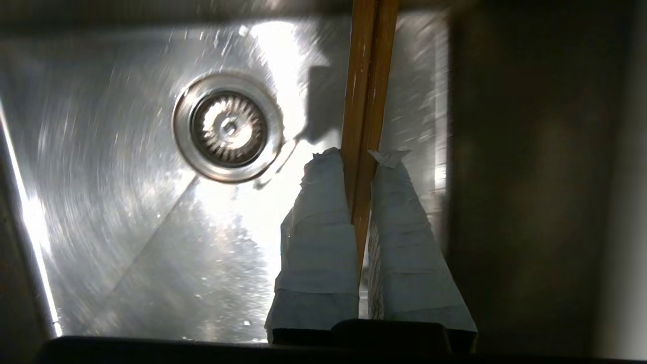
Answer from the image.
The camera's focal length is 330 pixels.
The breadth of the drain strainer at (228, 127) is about 12 centimeters.
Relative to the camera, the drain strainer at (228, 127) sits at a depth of 35 centimeters.
